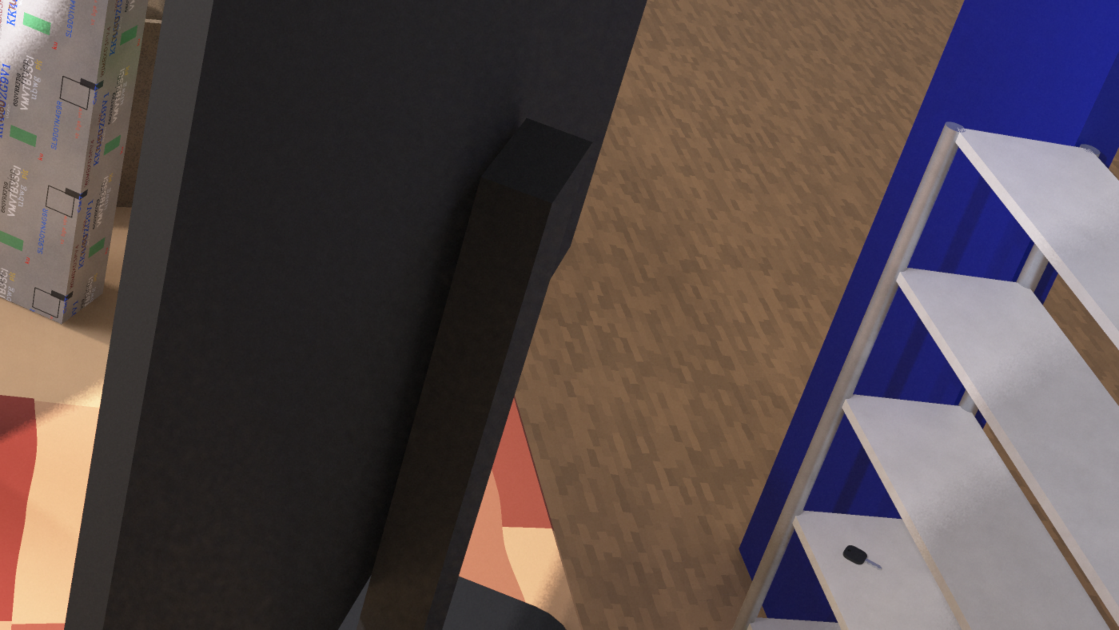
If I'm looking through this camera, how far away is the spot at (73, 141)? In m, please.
About 0.873 meters
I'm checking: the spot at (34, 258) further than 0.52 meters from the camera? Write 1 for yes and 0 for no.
1
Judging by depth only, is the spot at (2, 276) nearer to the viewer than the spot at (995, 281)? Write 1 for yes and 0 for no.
1
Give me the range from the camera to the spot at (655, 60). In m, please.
About 4.001 meters
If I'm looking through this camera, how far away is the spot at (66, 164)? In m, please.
About 0.880 meters
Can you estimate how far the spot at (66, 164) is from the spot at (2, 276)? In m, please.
About 0.084 meters
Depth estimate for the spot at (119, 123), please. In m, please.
About 0.895 meters
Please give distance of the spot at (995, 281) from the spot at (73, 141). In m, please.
About 1.244 meters
